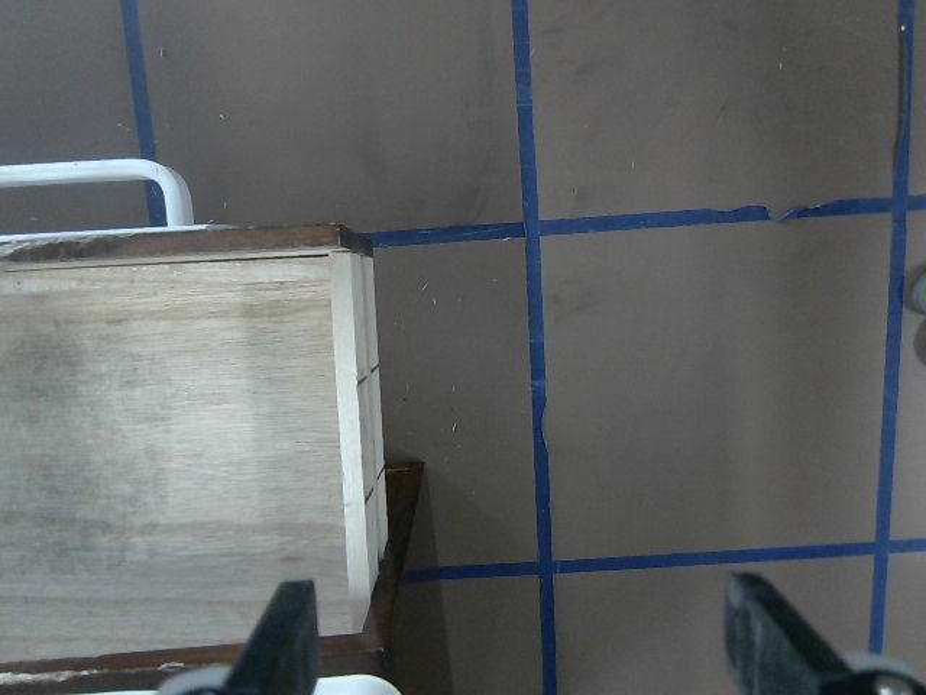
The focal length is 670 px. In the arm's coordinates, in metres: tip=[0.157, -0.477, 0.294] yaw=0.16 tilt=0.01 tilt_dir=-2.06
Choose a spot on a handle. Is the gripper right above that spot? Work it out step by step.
Handle: at (104, 170)
Going straight down, the gripper lands at: (490, 385)
Error right in the image ≈ -0.166 m
Error up in the image ≈ 0.123 m
Image right, in the arm's axes = (cos(yaw), sin(yaw)) = (cos(0.16), sin(0.16)) = (0.987, 0.159)
Image up, in the arm's axes = (-sin(yaw), cos(yaw)) = (-0.159, 0.987)
Move = error right × image right + error up × image up = -0.166 × (0.987, 0.159) + 0.123 × (-0.159, 0.987) = (-0.183, 0.095) m
Goal = tip + move = (0.157, -0.477) + (-0.183, 0.095) = (-0.026, -0.382) m
Distance to move = √((-0.183)² + 0.095²) = 0.206 m
Lined up (within 0.02 m)? 0.206 ≥ 0.02, so no
